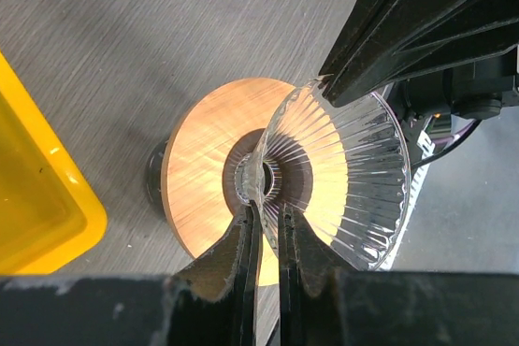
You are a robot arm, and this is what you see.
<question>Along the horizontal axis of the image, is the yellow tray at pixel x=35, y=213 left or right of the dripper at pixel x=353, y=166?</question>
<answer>Left</answer>
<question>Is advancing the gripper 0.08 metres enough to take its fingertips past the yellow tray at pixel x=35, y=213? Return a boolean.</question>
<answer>True</answer>
